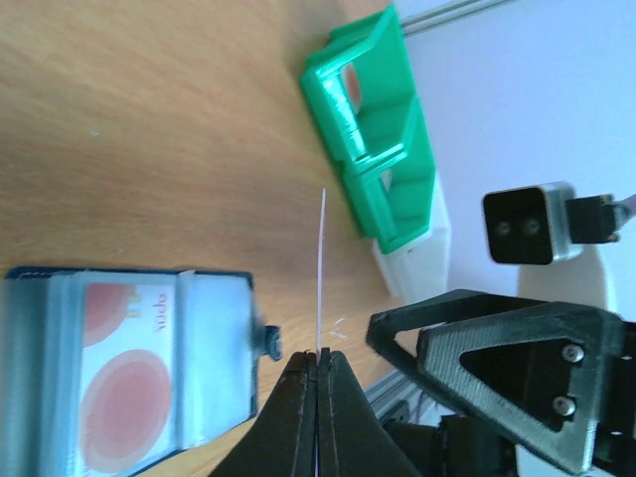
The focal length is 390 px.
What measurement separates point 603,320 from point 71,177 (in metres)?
0.240

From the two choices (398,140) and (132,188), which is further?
(398,140)

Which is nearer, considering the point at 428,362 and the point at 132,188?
the point at 428,362

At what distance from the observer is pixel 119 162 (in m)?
0.206

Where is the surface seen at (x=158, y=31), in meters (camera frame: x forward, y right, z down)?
(0.238, -0.096, -0.126)

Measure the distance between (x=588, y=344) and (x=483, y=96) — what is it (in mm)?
724

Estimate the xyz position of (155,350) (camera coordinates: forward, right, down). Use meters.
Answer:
(0.198, -0.082, 0.059)

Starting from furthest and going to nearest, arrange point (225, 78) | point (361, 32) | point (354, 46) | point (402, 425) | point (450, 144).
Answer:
1. point (450, 144)
2. point (402, 425)
3. point (361, 32)
4. point (354, 46)
5. point (225, 78)

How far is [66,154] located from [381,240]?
0.358 meters

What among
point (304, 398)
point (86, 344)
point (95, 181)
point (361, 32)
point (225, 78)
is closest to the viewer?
point (304, 398)

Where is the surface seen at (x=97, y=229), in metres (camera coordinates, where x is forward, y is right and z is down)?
(0.191, -0.108, -0.003)

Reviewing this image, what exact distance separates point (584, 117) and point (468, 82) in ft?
0.718

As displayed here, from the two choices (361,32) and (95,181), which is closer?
(95,181)

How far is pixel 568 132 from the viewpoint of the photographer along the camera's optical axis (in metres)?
0.688

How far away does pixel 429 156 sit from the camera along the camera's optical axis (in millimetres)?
566

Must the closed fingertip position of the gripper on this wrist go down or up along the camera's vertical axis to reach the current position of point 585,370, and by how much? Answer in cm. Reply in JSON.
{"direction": "down", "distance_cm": 2.0}

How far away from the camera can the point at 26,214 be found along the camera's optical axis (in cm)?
16.4

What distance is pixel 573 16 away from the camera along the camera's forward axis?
706 mm

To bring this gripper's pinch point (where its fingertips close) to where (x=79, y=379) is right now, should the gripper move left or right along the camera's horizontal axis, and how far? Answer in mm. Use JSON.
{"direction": "left", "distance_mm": 101}

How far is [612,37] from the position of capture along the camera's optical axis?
0.674 meters

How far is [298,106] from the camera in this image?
386mm

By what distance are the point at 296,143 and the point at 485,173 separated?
504mm

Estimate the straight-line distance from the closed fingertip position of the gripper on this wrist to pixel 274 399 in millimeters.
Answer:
28

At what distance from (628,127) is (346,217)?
54.5 centimetres

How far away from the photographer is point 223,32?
294 mm

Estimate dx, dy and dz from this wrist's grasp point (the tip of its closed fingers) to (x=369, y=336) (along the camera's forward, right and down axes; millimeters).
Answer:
(87, 25, 13)

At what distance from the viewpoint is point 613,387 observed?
0.519 feet
